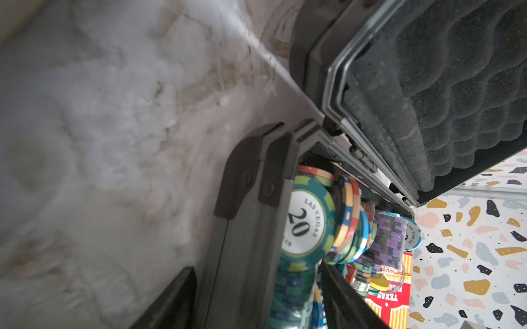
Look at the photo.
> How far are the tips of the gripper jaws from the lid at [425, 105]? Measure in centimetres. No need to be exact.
13 centimetres
